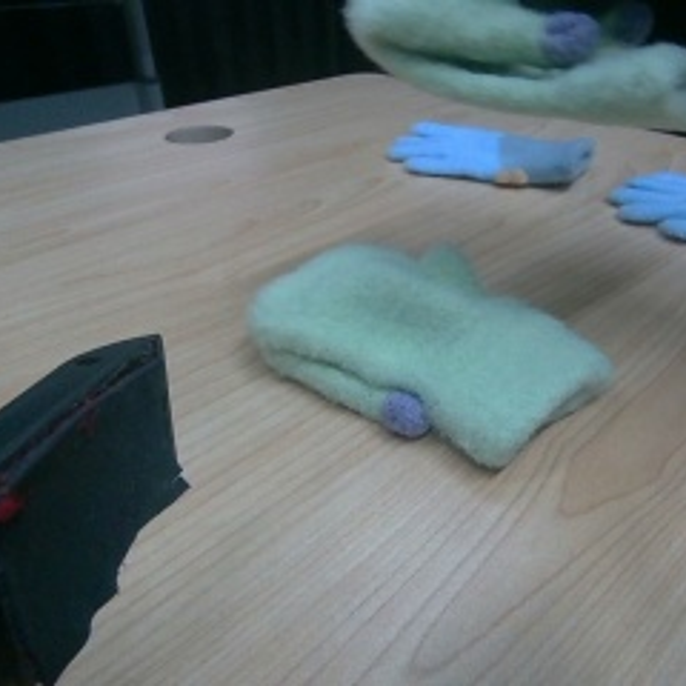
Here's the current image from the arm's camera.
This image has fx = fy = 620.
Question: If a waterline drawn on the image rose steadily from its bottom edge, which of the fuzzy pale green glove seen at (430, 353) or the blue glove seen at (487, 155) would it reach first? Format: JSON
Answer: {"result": "the fuzzy pale green glove"}

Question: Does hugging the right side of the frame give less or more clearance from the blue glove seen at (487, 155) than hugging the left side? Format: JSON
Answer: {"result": "less"}

